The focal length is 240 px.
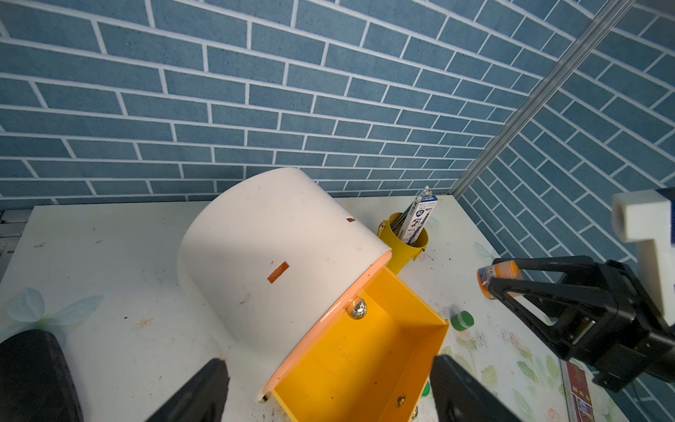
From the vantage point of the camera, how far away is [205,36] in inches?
13.60

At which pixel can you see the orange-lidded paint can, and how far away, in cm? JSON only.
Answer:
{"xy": [498, 272], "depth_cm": 25.1}

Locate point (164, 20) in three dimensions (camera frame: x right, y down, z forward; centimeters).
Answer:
(-22.3, -26.0, 31.9)

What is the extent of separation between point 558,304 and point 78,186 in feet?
2.424

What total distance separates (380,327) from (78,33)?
0.562 metres

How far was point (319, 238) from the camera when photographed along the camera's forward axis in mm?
249

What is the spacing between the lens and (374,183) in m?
0.736

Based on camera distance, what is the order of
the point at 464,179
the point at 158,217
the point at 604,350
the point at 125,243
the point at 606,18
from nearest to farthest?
the point at 604,350 → the point at 125,243 → the point at 158,217 → the point at 606,18 → the point at 464,179

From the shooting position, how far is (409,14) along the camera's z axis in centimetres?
41.3

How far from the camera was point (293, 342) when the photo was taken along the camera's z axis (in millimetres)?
203

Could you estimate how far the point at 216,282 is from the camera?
0.238 metres

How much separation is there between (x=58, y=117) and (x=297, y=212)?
1.344ft

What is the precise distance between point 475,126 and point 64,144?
3.042 ft

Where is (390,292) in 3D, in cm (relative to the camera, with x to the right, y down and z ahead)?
(9.4, 9.7, 36.9)

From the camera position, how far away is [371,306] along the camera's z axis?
0.393 metres

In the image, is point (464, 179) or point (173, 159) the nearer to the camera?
point (173, 159)

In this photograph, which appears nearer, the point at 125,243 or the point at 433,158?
the point at 125,243

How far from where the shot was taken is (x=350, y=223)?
0.934 ft
